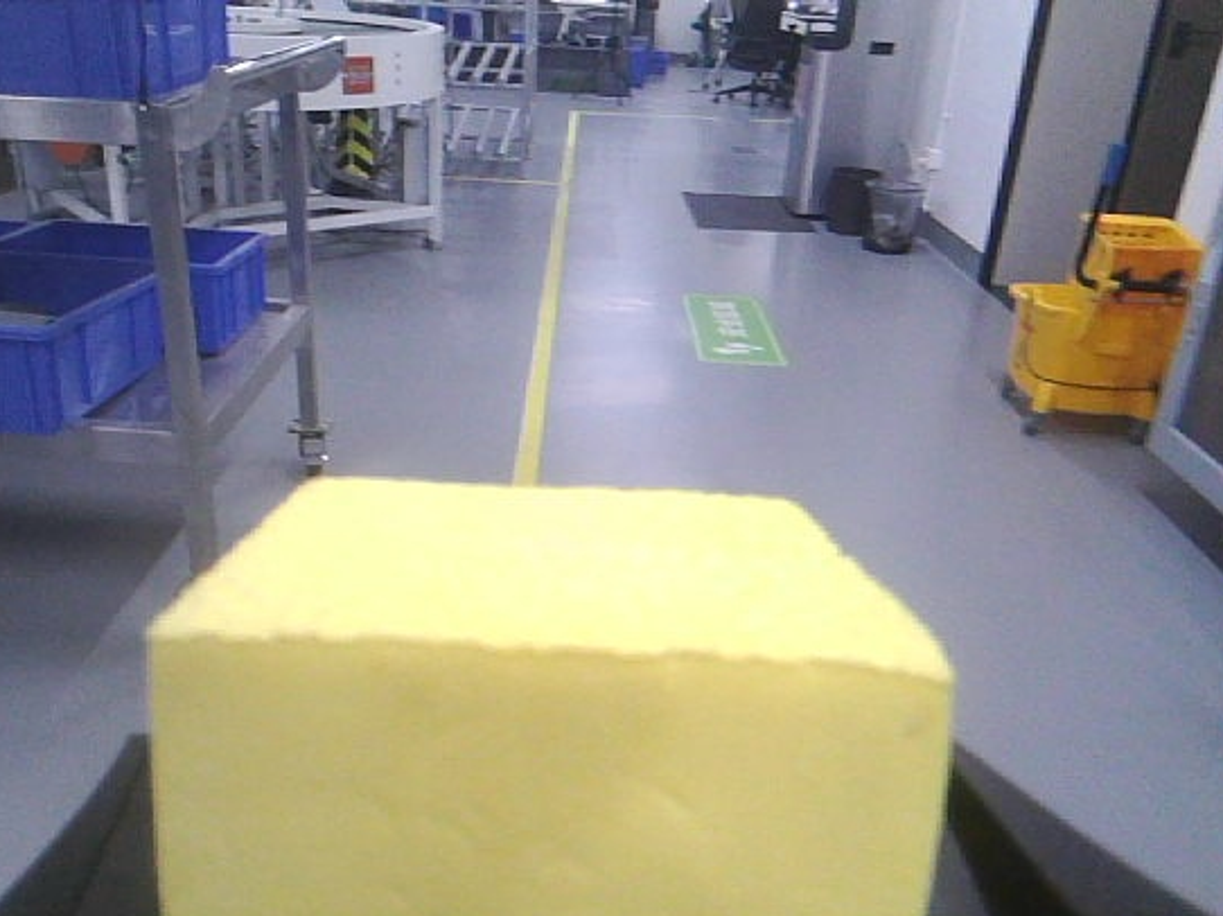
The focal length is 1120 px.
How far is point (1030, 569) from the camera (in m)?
2.211
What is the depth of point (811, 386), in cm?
310.3
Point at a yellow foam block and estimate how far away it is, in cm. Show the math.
Position in the image: (547, 745)
Edge pixels: (154, 780), (946, 780)
Span in pixels = 946 - 154 = 792 px
Real span ≈ 5.4 cm
Distance = focal length · real span / span in pixels = 1120 · 5.4 / 792 = 7.6 cm
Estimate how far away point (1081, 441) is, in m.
2.811
